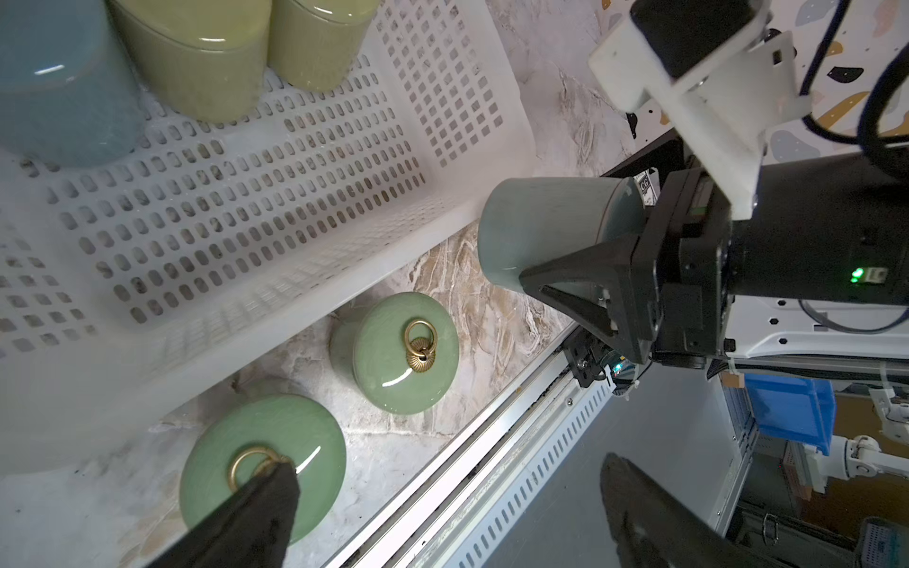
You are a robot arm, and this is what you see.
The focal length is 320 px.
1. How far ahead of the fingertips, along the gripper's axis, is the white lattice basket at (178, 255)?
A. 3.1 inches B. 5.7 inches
B
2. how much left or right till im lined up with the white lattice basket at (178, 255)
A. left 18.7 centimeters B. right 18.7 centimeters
A
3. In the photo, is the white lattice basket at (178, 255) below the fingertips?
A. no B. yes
A
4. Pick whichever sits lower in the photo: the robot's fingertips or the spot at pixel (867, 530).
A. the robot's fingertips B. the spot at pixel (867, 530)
B
